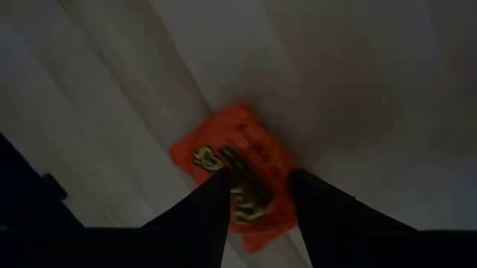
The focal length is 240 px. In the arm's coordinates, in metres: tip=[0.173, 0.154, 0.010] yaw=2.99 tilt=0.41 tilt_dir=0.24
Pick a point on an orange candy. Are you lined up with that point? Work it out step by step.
Orange candy: at (238, 149)
Going straight down, the gripper lands at: (263, 176)
Error right in the picture: about -0.011 m
Error up in the picture: about 0.012 m
Picture right, in the arm's axes = (cos(yaw), sin(yaw)) = (cos(2.99), sin(2.99)) = (-0.989, 0.151)
Picture up, in the arm's axes = (-sin(yaw), cos(yaw)) = (-0.151, -0.989)
Move = error right * picture right + error up * picture up = -0.011 * (-0.989, 0.151) + 0.012 * (-0.151, -0.989) = (0.009, -0.014) m
Target = tip + move = (0.173, 0.154) + (0.009, -0.014) = (0.182, 0.140) m
Distance to move = sqrt(0.009^2 + (-0.014)^2) = 0.017 m
Lined up (within 0.02 m)? 0.017 < 0.02, so yes
